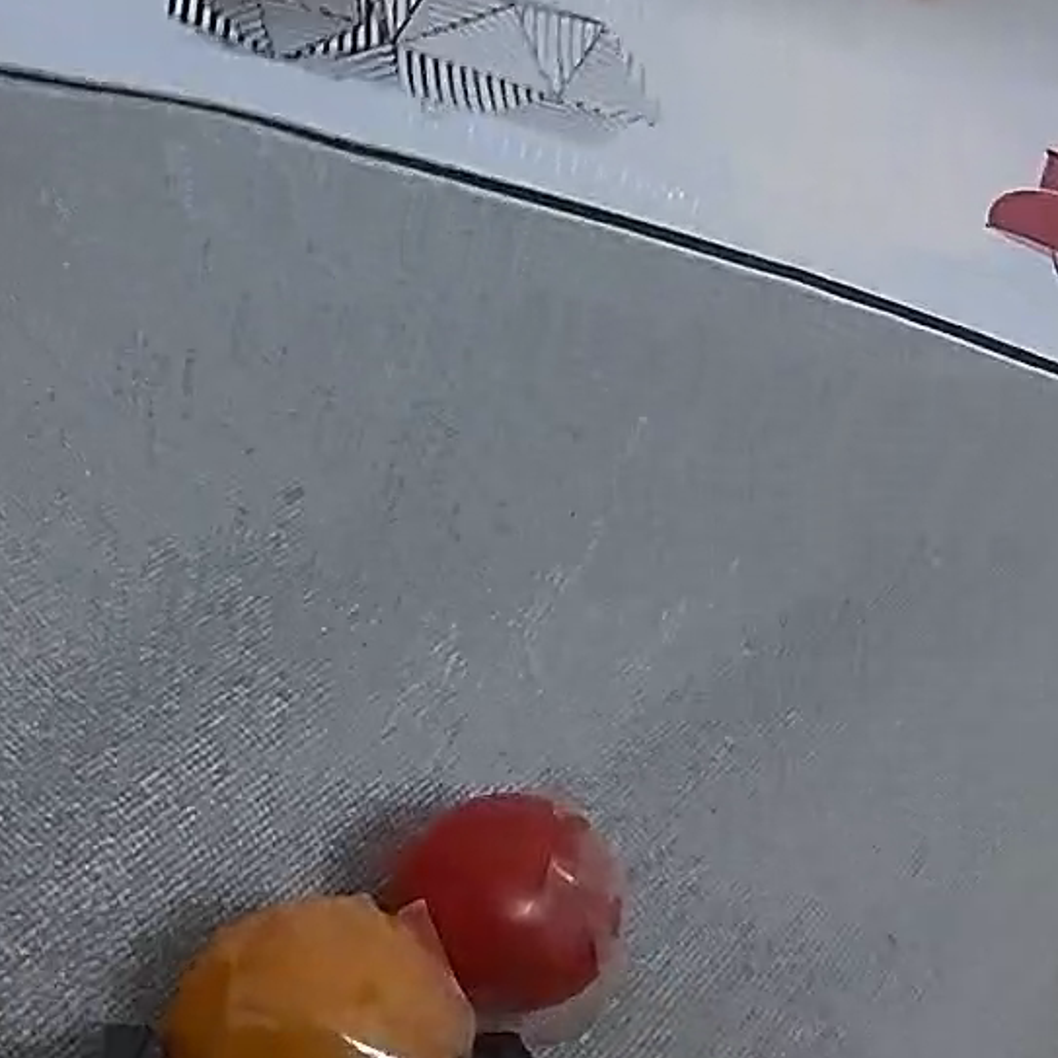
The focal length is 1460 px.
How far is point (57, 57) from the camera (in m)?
0.281
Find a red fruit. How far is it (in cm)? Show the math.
Position in the image: (513, 875)
Edge pixels: (445, 813), (593, 983)
Span in the image = sqrt((593 - 445)^2 + (983 - 813)^2) = 225 px
Real span: about 3.0 cm
Depth = focal length * real span / span in the image = 1460 * 3.0 / 225 = 19.5 cm
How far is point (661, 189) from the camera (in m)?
0.323
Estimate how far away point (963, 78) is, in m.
0.362
